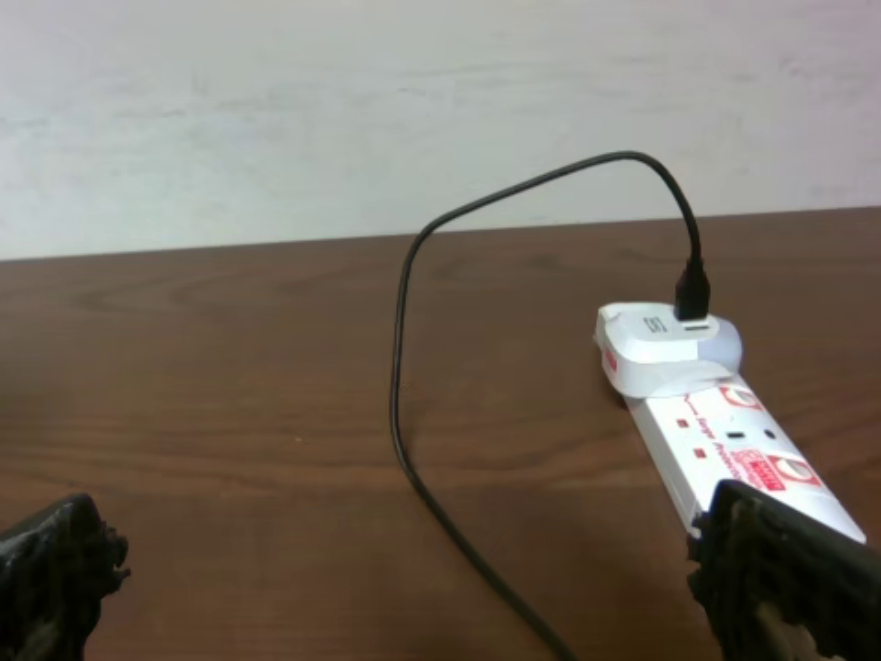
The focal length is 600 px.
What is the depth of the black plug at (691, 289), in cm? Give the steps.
Real span: about 3.5 cm
Opposite edges: (691, 257), (691, 320)
Span in the image = 320 - 257 = 63 px
Distance = focal length * real span / span in the image = 600 * 3.5 / 63 = 33.3 cm
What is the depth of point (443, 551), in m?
0.282
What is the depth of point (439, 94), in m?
0.539
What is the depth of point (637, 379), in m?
0.326
